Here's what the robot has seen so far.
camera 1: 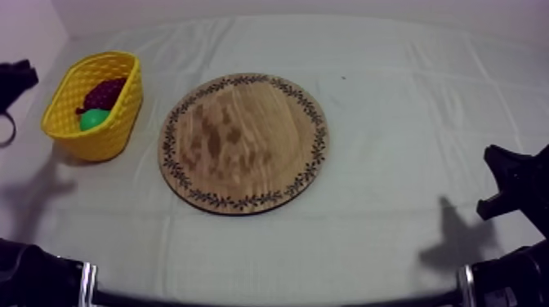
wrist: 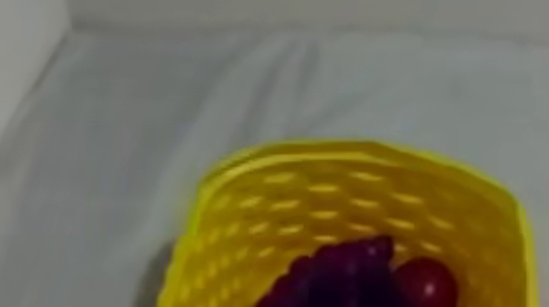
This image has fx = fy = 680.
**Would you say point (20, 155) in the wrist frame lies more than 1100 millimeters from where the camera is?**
no

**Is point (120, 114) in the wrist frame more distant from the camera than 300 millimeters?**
yes

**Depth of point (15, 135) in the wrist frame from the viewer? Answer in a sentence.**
Point (15, 135) in the wrist frame sits about 601 millimeters away.

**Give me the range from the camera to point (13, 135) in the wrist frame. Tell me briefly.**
Approximately 601 millimeters.

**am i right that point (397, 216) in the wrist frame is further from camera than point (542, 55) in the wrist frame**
no

